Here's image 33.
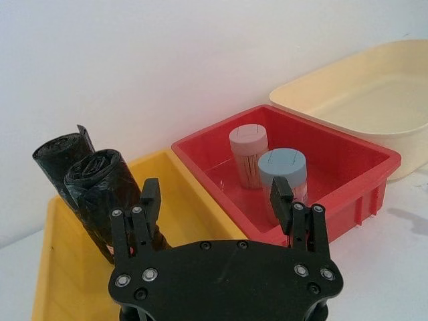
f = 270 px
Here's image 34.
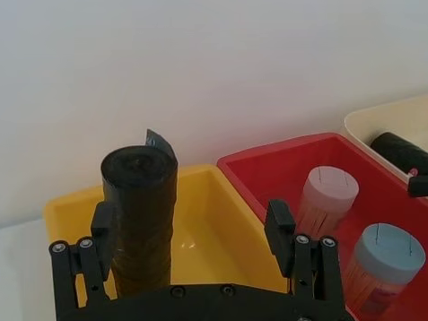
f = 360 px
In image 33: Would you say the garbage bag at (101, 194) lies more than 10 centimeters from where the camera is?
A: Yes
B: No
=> A
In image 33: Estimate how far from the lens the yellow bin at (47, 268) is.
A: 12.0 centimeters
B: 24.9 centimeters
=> B
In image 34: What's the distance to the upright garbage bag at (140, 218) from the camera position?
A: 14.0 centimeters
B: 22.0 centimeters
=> B
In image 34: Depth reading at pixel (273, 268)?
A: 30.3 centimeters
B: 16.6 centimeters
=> A
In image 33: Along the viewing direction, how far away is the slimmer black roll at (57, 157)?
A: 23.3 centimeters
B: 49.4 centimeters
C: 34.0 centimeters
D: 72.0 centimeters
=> A
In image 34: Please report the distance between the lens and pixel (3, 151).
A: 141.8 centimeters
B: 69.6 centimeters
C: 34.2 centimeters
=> C
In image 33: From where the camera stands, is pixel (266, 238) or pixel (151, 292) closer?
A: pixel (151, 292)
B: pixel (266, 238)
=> A
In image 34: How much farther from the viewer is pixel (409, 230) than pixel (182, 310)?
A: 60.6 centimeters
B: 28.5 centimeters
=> B
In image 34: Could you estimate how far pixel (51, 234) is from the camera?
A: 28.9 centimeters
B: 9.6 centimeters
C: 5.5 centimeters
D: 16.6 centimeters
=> A
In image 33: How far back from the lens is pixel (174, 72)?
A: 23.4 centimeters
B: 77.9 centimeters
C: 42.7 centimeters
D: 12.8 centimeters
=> C
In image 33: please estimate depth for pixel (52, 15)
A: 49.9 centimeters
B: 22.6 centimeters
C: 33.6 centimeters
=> C
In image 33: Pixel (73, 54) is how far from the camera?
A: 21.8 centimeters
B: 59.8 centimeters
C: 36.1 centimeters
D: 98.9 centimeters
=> C
